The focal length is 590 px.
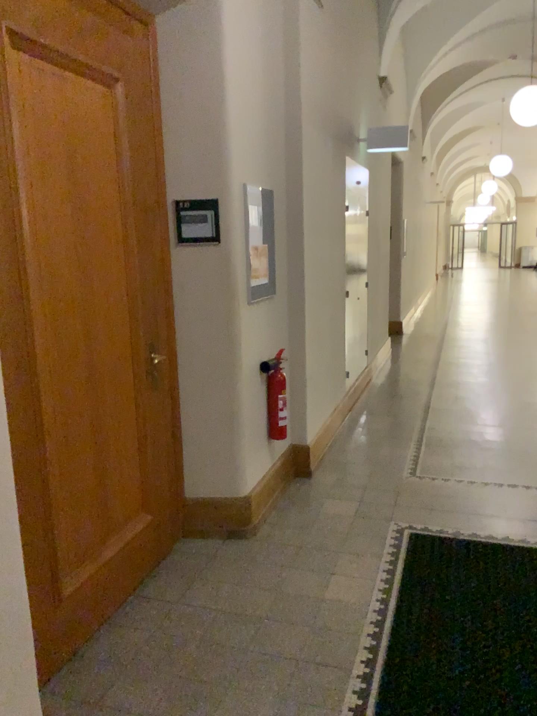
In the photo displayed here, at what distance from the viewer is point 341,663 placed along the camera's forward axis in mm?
2137

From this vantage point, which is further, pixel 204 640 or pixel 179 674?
pixel 204 640

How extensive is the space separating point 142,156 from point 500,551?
2505mm

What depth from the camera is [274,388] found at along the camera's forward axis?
3.38 metres

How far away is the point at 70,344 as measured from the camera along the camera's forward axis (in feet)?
7.15

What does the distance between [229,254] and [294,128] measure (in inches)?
48.5

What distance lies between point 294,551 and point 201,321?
48.4 inches

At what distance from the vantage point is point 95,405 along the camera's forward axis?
235 cm

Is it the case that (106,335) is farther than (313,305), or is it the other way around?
(313,305)

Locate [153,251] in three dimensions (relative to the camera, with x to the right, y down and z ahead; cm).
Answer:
(-53, -46, 277)

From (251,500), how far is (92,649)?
114cm

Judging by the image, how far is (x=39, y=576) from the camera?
2031 mm

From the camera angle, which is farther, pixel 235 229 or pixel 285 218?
pixel 285 218

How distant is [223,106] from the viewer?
2.78 meters

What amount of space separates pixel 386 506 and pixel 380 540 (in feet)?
1.32

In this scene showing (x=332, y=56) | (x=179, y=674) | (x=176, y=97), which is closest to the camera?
(x=179, y=674)

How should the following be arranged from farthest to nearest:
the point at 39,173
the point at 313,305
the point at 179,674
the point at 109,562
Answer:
the point at 313,305 > the point at 109,562 > the point at 179,674 > the point at 39,173

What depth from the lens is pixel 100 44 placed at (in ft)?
7.65

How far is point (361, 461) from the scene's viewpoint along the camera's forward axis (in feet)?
13.6

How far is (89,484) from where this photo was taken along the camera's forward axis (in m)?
2.33

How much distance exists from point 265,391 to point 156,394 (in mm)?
757

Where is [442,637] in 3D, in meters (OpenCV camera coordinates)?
(0.67, 1.10, 2.27)

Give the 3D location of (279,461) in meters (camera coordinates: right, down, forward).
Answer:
(0.07, 0.67, 3.57)
